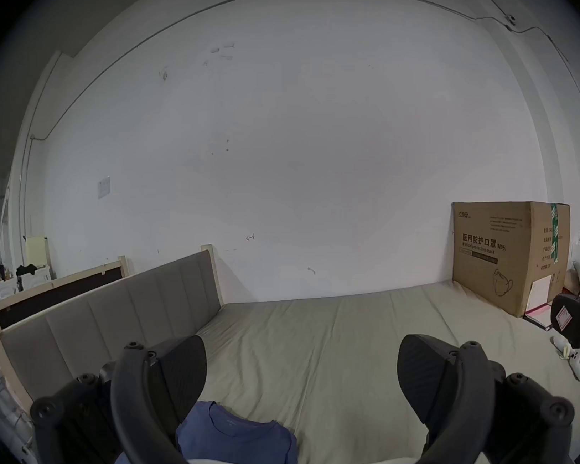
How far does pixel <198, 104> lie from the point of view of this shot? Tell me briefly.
The camera is separated from pixel <198, 104> by 1129 millimetres.
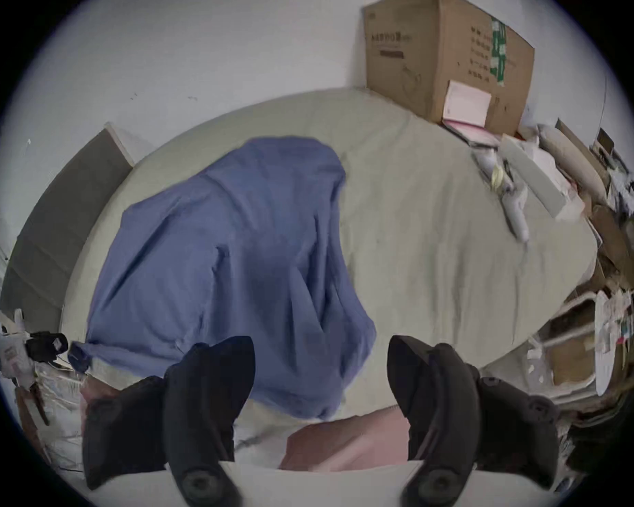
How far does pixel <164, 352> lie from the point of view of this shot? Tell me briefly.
The camera is separated from pixel <164, 352> by 177 millimetres.
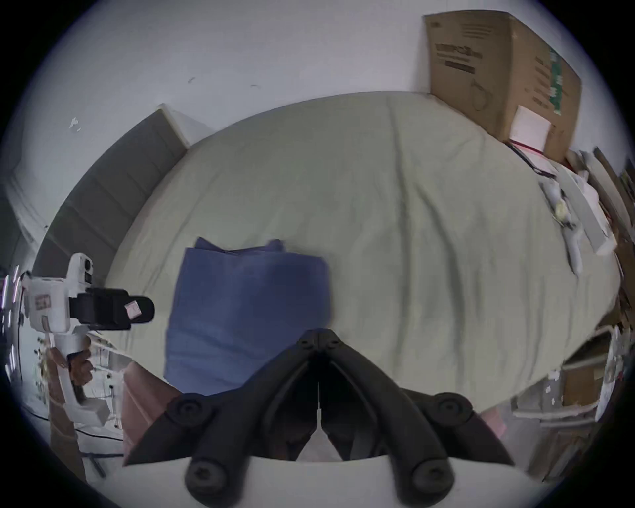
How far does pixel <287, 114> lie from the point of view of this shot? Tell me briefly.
The camera is separated from pixel <287, 114> by 654 millimetres.
